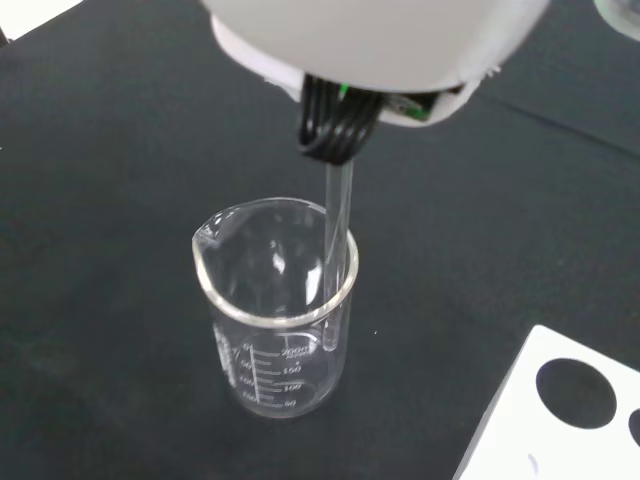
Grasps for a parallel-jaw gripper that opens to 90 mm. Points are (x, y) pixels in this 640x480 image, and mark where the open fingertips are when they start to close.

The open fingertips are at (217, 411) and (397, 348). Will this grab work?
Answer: No

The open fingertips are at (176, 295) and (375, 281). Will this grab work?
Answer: Yes

